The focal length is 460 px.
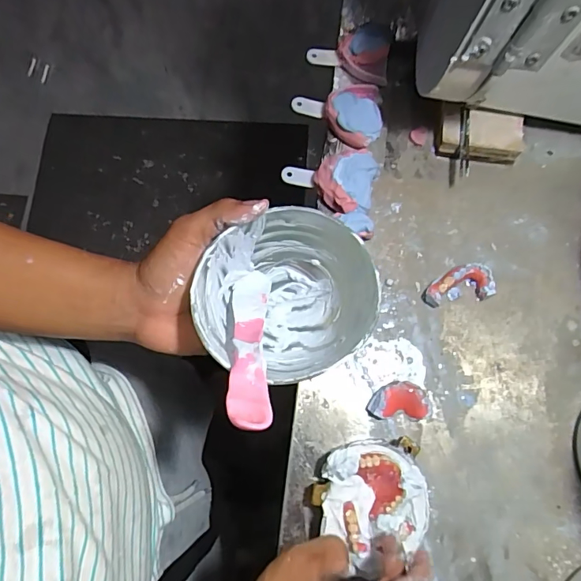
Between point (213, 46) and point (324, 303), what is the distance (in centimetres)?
154.0

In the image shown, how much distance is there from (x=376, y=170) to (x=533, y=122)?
0.181 m

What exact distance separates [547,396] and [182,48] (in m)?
1.663

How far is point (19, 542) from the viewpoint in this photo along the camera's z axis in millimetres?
224

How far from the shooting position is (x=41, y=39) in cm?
161.7

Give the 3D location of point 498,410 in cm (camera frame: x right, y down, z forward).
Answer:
(20.1, 11.6, 44.0)

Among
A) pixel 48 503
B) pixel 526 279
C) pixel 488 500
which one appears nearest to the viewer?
pixel 48 503

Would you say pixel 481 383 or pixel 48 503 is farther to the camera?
pixel 481 383

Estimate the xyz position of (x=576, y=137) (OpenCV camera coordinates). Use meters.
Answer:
(0.317, -0.169, 0.505)

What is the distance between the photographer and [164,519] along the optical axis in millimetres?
375

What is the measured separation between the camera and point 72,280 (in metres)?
0.333

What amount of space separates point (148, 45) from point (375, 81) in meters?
1.415

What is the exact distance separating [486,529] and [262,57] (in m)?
1.513

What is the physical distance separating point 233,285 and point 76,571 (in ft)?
0.703

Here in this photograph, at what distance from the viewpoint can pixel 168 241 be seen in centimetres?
33.0

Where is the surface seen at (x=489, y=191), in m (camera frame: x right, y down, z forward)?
(0.216, -0.108, 0.497)

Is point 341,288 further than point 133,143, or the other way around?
point 133,143

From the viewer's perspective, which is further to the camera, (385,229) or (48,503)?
(385,229)

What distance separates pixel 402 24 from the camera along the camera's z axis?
21.48 inches

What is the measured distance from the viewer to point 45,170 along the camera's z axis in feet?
4.783

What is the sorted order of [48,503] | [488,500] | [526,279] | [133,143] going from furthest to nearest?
1. [133,143]
2. [526,279]
3. [488,500]
4. [48,503]

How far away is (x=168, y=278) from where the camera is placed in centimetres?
33.1

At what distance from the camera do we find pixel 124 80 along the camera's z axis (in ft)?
5.354
